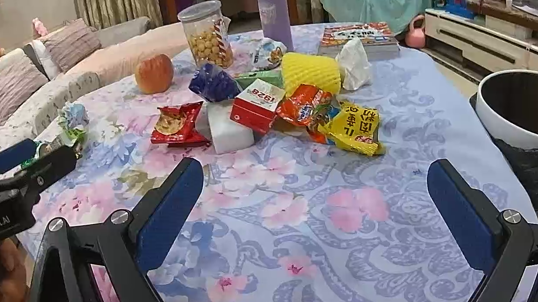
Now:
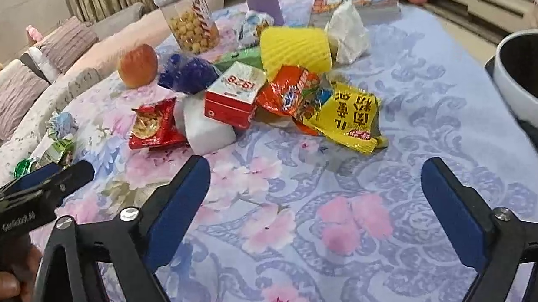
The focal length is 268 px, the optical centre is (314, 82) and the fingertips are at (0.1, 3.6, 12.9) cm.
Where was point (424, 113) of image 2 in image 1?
[415, 131]
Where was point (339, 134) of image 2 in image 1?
[347, 139]
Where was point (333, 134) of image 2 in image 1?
[342, 138]
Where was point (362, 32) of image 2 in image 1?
[366, 65]
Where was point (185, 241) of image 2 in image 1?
[206, 221]
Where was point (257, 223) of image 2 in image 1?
[275, 206]
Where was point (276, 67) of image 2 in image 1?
[294, 85]
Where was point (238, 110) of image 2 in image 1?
[262, 117]
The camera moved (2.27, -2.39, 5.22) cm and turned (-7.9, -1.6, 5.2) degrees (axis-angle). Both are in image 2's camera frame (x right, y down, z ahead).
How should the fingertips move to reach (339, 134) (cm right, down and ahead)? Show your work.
In image 1: (347, 139)
Lens distortion: small
Corrected for the turn = (347, 139) rotated by (7.9, 1.6, -5.2) degrees = (357, 98)
Disparity in y = 98 - 134 = -36 px
Pixels from centre = 98 - 82 = 16 px
Depth = (focal length · move down - pixels from centre · move ahead) / disparity = (268 · (-2.39) - 16 · 5.22) / (-36) = (-640.52 - 83.52) / (-36) = -724.04 / (-36) = 20.1 cm
Right of the camera = (x - centre x) · depth / focal length = (339 - 314) · 20.1 / 268 = 1.9 cm
Down from the camera = (y - centre y) · depth / focal length = (134 - 82) · 20.1 / 268 = 3.9 cm
From the fingertips = (right, down, depth) - fingertips = (1.9, 3.9, 20.1) - (0.1, 3.6, 12.9) = (1.8, 0.3, 7.2) cm
Between the fingers? no
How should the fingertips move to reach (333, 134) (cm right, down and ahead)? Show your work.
In image 1: (342, 138)
Lens distortion: small
Corrected for the turn = (342, 138) rotated by (7.9, 1.6, -5.2) degrees = (352, 97)
Disparity in y = 97 - 134 = -37 px
Pixels from centre = 97 - 82 = 15 px
Depth = (focal length · move down - pixels from centre · move ahead) / disparity = (268 · (-2.39) - 15 · 5.22) / (-37) = (-640.52 - 78.3) / (-37) = -718.82 / (-37) = 19.4 cm
Right of the camera = (x - centre x) · depth / focal length = (333 - 314) · 19.4 / 268 = 1.4 cm
Down from the camera = (y - centre y) · depth / focal length = (134 - 82) · 19.4 / 268 = 3.8 cm
From the fingertips = (right, down, depth) - fingertips = (1.4, 3.8, 19.4) - (0.1, 3.6, 12.9) = (1.3, 0.2, 6.5) cm
Between the fingers? no
